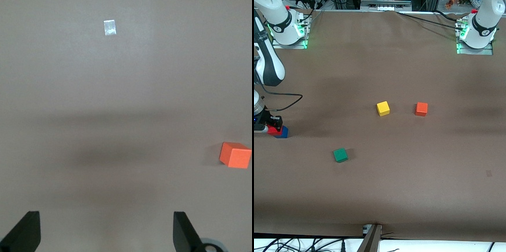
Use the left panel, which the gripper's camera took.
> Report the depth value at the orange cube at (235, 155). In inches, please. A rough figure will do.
Somewhere near 21 in.
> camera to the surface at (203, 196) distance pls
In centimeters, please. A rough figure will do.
Depth: 62 cm.
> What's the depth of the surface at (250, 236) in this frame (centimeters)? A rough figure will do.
That's 66 cm.
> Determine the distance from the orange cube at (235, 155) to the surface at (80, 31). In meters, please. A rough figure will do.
Looks like 0.46 m.
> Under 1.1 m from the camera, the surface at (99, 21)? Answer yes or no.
Yes
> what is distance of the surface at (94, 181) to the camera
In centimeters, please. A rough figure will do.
The depth is 58 cm.
